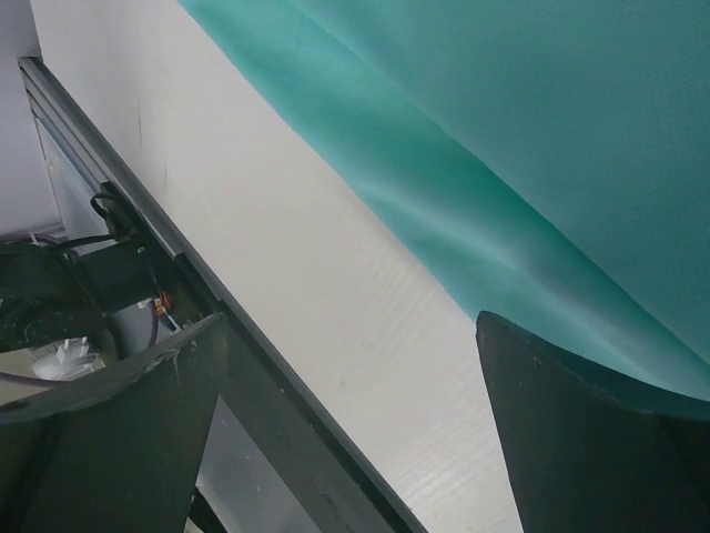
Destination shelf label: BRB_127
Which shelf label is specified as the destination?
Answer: BRB_127
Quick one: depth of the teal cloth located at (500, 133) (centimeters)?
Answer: Looks like 14 cm.
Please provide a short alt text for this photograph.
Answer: A gripper's dark fingers are positioned above a pale surface partly covered by smooth fabric.
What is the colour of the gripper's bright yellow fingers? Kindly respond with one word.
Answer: Black
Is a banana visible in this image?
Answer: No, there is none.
